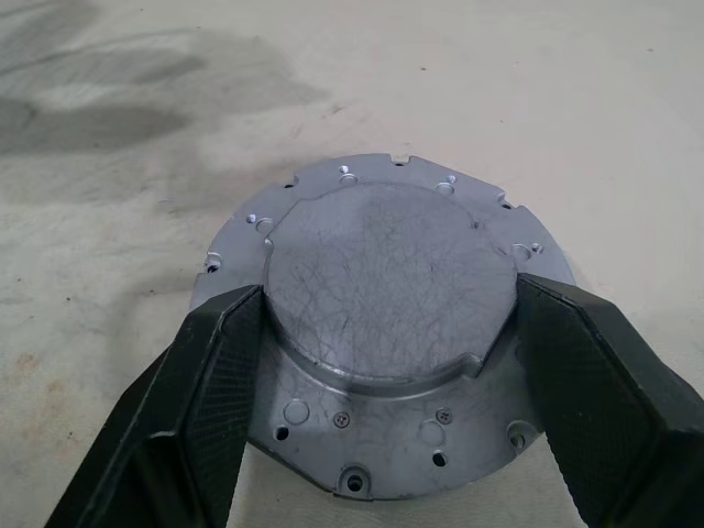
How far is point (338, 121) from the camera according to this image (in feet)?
0.616

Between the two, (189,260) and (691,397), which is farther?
(189,260)

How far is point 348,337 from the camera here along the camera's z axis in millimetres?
90

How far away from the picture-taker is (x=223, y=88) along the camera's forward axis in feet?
0.676

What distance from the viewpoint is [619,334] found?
68mm

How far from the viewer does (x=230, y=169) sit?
172 mm

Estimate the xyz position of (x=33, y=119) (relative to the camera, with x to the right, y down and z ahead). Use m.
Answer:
(-0.138, -0.064, 0.190)

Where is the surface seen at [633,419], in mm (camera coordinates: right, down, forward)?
(40, 22, 60)

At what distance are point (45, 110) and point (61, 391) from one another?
0.140m

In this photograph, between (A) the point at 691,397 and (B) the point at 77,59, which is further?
(B) the point at 77,59

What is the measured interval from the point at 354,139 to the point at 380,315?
0.352 ft

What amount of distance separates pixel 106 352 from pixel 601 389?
4.93 inches

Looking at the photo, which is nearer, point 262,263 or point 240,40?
point 262,263

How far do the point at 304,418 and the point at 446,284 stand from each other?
1.66 inches

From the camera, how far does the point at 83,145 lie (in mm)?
183

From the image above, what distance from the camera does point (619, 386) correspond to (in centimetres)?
6.2

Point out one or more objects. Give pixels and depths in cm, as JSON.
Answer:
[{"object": "lid", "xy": [380, 290], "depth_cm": 9.7}]

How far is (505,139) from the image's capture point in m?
0.175
